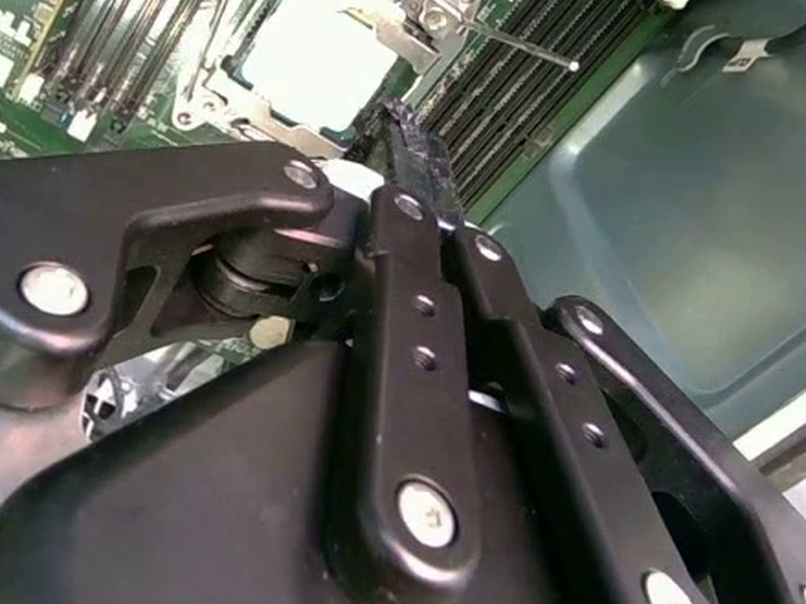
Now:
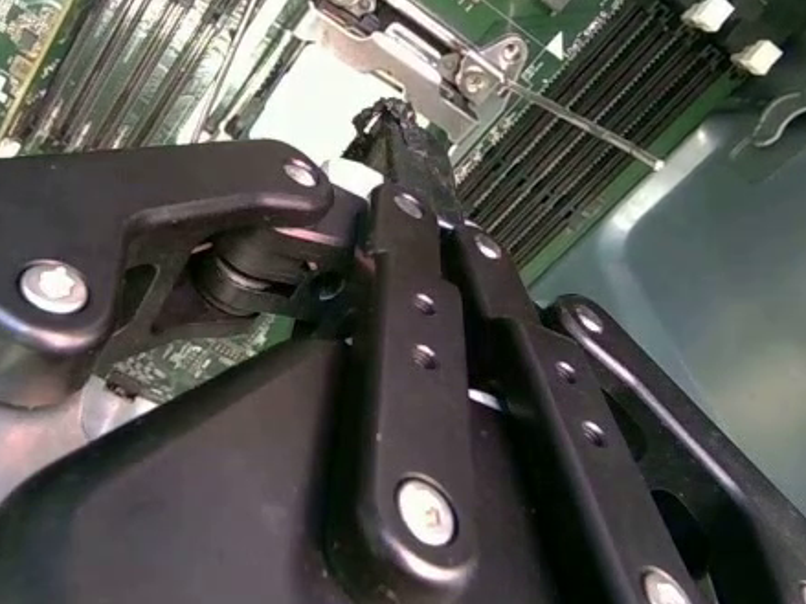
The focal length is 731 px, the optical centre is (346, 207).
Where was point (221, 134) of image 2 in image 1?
[217, 71]
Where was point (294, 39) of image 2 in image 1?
out of view
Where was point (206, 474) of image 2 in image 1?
on the gripper
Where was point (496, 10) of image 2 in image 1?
out of view
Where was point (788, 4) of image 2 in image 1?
out of view
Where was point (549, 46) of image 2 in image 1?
out of view
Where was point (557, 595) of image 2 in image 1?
on the gripper
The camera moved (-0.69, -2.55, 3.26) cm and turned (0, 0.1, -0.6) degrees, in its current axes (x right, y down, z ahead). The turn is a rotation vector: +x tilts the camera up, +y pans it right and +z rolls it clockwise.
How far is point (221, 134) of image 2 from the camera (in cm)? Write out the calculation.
Match in image 1: (217, 71)
Lens distortion: small
Without the rotation = (217, 71) rotated by (0, -0.1, 0.6) degrees = (217, 70)
Disparity in y = 70 - 134 = -64 px
Pixels from centre = 70 - 207 = -137 px
Depth = (focal length * move down - pixels from centre * move ahead) / disparity = (731 * (-2.55) - (-137) * 3.26) / (-64) = (-1864.05 - (-446.62)) / (-64) = -1417.43 / (-64) = 22.1 cm
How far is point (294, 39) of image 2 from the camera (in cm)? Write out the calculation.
Match in image 1: out of view, so can't triangulate
Depth ~ 20.4 cm
